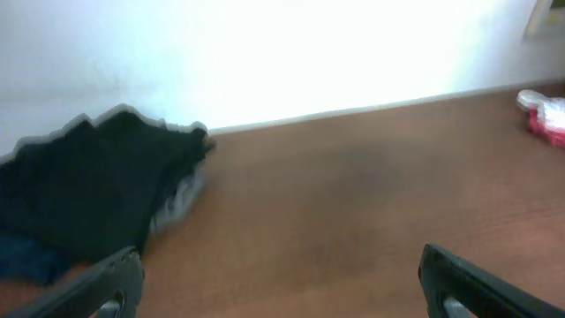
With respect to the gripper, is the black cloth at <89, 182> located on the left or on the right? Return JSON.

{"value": "left"}

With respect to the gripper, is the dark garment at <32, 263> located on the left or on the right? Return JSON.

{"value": "left"}

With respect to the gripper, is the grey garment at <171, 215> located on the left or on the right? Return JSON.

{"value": "left"}

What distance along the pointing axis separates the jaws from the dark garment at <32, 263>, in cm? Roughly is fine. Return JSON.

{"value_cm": 18}

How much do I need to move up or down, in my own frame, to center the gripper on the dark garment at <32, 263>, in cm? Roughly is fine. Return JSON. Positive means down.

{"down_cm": 19}

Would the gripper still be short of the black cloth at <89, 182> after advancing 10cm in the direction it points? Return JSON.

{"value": true}

